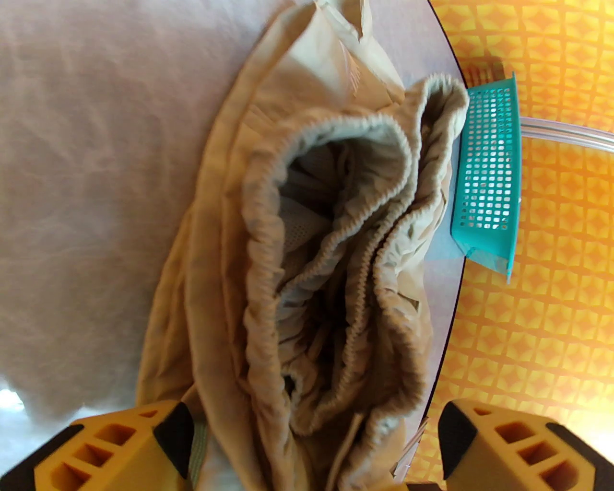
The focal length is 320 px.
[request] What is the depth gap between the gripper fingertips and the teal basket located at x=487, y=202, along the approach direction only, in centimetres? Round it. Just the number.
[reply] 33
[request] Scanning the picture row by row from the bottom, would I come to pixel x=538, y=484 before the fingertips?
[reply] yes
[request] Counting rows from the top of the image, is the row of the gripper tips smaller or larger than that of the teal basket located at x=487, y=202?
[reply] larger
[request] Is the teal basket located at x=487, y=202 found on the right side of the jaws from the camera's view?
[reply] yes
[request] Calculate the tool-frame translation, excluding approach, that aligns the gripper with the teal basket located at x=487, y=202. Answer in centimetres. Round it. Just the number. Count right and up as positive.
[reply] 28, -4
